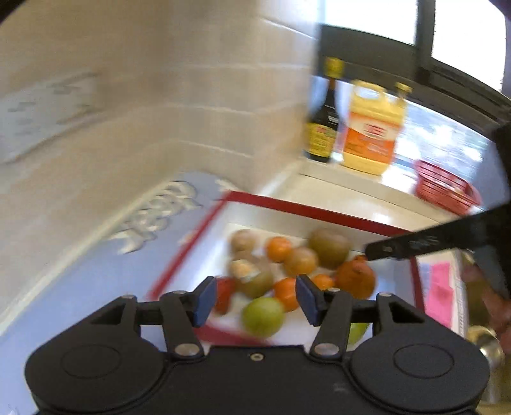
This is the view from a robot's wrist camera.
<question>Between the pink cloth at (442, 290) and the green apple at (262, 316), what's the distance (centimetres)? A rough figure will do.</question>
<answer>30</answer>
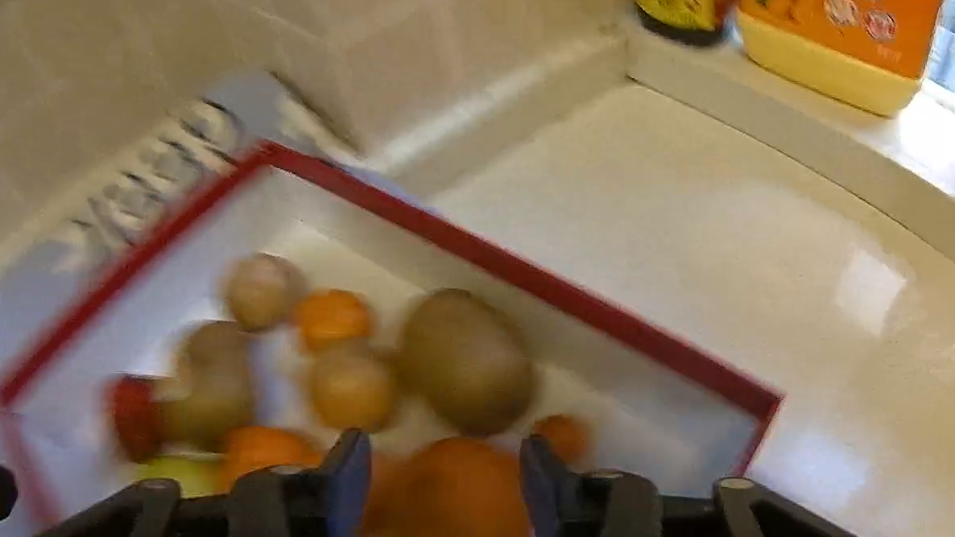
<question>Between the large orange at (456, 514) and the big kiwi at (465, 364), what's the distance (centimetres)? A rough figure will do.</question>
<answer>6</answer>
